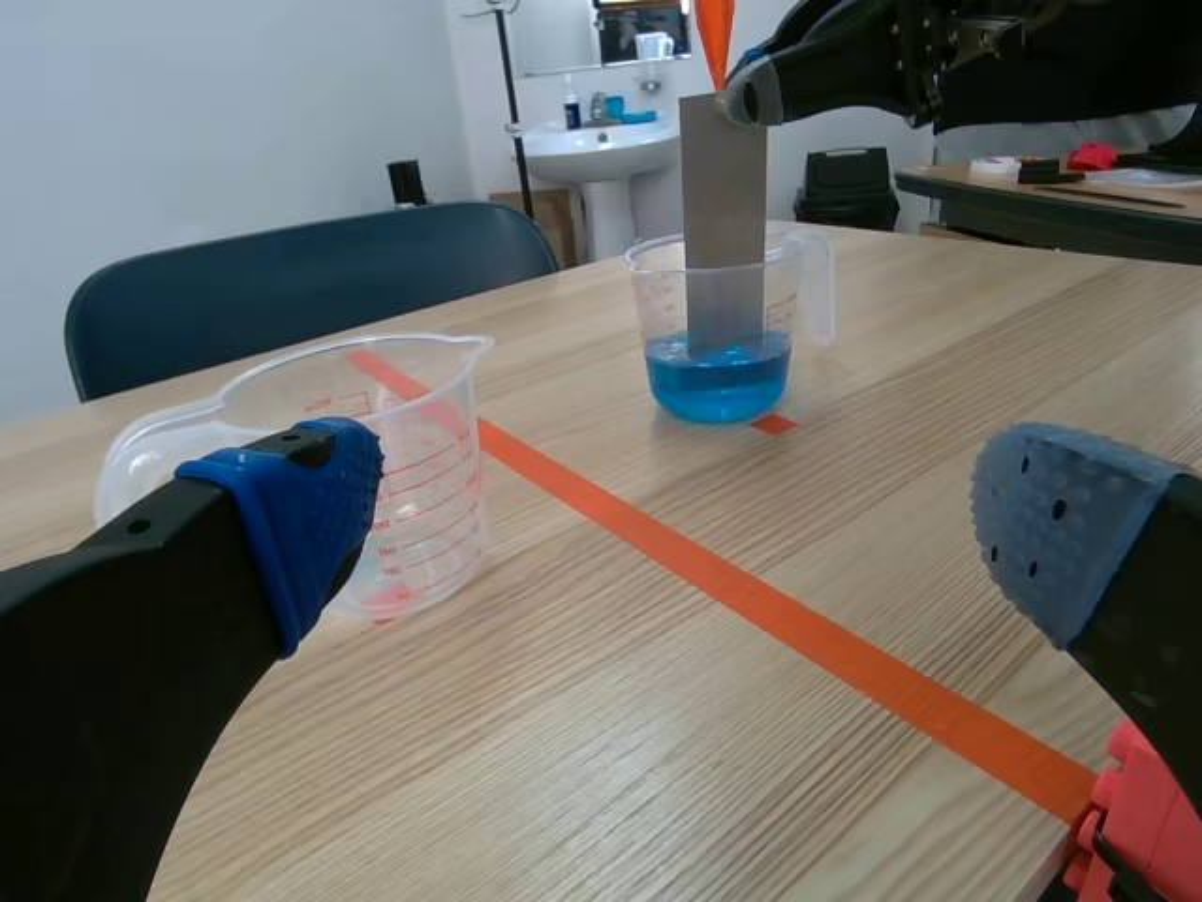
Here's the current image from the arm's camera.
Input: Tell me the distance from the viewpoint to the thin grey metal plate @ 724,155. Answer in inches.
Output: About 13.8 inches
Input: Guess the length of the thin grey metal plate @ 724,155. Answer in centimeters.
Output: About 10.7 centimeters
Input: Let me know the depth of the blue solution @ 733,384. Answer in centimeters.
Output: About 37.9 centimeters
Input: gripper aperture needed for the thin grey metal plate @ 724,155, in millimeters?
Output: About 40 millimeters
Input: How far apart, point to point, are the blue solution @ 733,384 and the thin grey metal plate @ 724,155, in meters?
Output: About 0.110 meters
